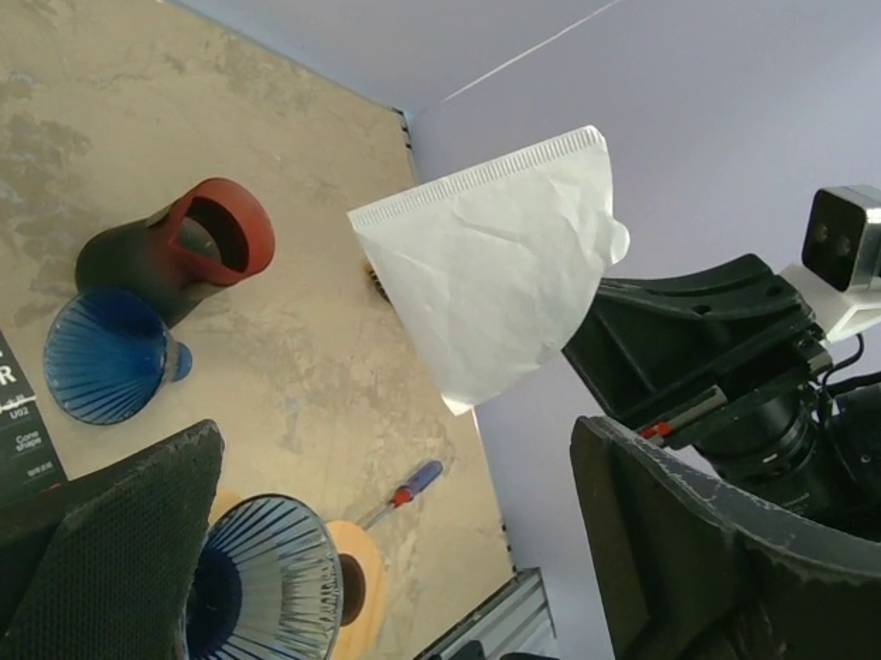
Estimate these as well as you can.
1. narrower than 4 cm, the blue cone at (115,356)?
No
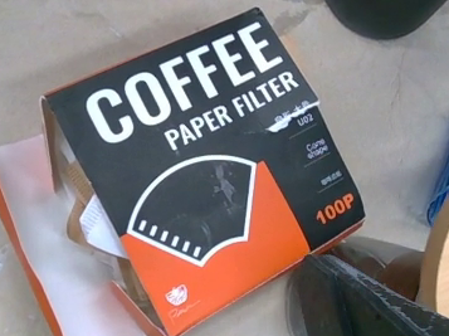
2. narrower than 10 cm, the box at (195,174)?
No
